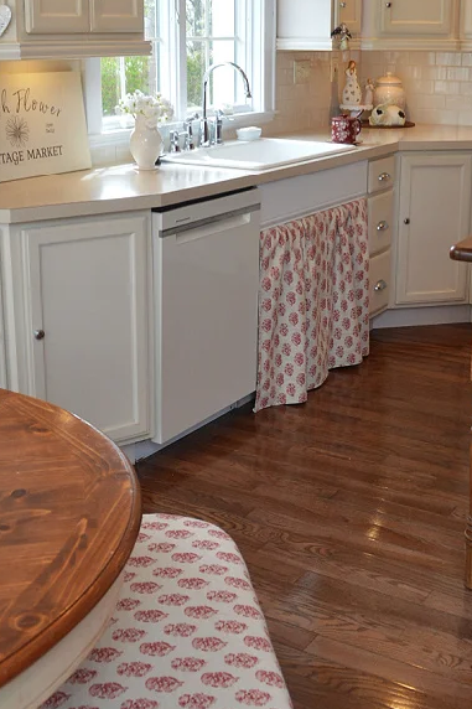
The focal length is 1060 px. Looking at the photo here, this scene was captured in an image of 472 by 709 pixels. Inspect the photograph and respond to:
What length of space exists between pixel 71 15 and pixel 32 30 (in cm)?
19

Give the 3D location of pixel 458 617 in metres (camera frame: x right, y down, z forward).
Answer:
(0.58, 0.68, 2.75)

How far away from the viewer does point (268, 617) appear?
108 inches

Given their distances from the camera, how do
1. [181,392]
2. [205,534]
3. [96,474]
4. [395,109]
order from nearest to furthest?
[96,474], [205,534], [181,392], [395,109]

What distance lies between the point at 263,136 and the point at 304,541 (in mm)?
2532

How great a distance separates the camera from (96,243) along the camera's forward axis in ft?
10.7

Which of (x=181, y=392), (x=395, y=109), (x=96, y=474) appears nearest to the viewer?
(x=96, y=474)

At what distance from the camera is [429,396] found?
4.39 meters

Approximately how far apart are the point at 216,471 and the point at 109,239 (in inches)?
34.9

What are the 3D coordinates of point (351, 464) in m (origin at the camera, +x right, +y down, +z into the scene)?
(0.40, 0.38, 3.70)

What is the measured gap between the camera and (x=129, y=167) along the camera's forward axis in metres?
3.95

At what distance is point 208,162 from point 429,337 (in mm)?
1721

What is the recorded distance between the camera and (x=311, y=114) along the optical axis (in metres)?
5.53

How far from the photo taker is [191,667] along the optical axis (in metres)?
1.55

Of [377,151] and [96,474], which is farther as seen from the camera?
[377,151]

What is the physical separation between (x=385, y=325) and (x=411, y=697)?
10.3ft

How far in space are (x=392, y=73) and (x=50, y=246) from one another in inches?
131

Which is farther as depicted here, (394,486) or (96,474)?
(394,486)

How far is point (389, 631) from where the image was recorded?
8.80ft

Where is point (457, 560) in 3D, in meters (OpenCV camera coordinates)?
(0.63, 0.59, 3.03)

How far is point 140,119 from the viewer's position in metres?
3.86

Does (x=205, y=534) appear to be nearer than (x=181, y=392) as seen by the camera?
Yes

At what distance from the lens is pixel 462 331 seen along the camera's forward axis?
5340 millimetres
